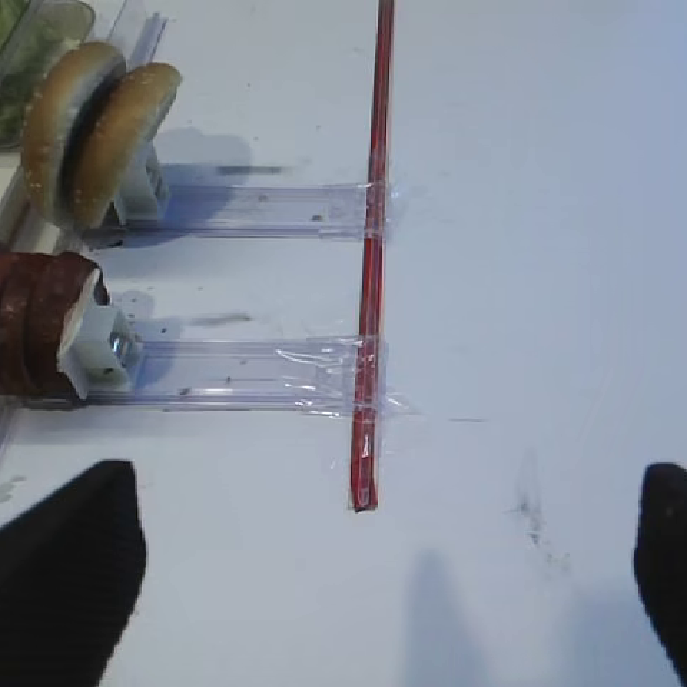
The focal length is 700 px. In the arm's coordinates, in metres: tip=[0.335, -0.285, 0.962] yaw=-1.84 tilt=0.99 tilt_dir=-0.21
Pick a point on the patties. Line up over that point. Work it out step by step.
Patties: at (6, 334)
Where the gripper would land: (426, 675)
Offset right in the image ≈ -0.163 m
Offset up in the image ≈ 0.117 m
Image right, in the arm's axes = (cos(yaw), sin(yaw)) = (cos(-1.84), sin(-1.84)) = (-0.266, -0.964)
Image up, in the arm's axes = (-sin(yaw), cos(yaw)) = (0.964, -0.266)
Move = offset right × image right + offset up × image up = -0.163 × (-0.266, -0.964) + 0.117 × (0.964, -0.266) = (0.156, 0.126) m
Target = tip + move = (0.335, -0.285) + (0.156, 0.126) = (0.491, -0.159) m
Distance to move = √(0.156² + 0.126²) = 0.201 m
Lined up before the move (within 0.02 m)? 0.201 ≥ 0.02, so no
